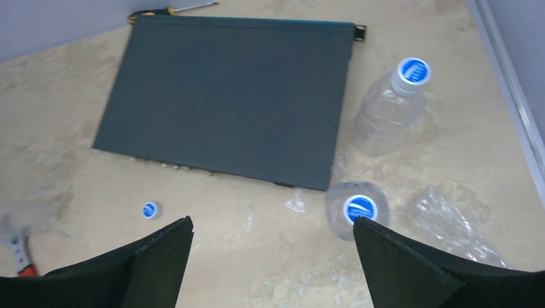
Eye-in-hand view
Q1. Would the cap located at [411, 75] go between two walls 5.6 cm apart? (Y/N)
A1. Y.

